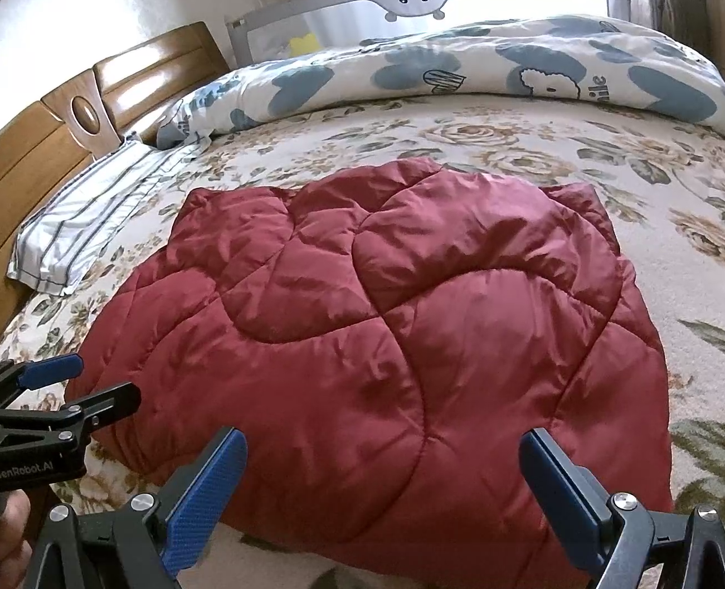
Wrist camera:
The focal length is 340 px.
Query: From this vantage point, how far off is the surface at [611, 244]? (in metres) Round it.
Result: 0.20
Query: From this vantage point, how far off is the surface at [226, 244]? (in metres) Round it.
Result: 0.27
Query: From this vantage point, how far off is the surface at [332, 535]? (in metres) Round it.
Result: 0.13
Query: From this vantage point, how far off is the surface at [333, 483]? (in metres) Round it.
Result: 0.13
